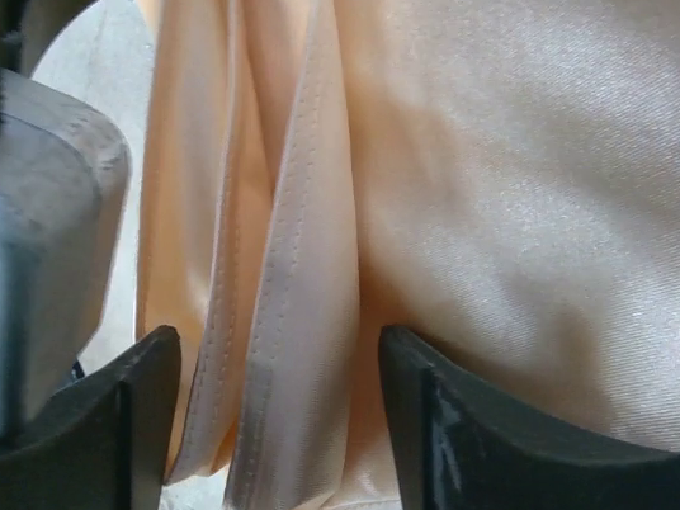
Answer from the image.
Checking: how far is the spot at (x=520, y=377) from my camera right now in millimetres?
Approximately 129 millimeters.

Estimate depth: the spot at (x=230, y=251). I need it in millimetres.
Roughly 142 millimeters from the viewpoint.

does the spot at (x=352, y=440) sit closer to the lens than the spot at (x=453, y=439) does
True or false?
False

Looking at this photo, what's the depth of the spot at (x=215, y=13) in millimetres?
I'd say 152 millimeters.

